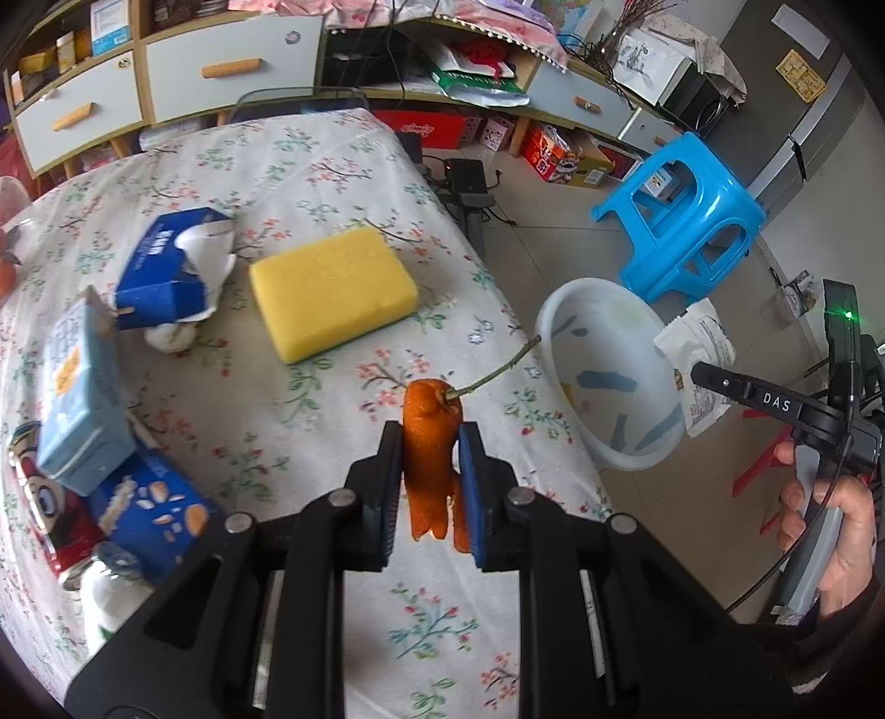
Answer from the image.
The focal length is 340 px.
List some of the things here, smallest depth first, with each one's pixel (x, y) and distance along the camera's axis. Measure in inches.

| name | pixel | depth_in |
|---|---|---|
| dark blue box | [155, 287] | 5.7 |
| yellow sponge | [313, 298] | 6.8 |
| white plastic bucket | [597, 335] | 14.7 |
| blue plastic stool | [668, 239] | 27.6 |
| red box | [437, 130] | 32.6 |
| red box | [543, 155] | 36.6 |

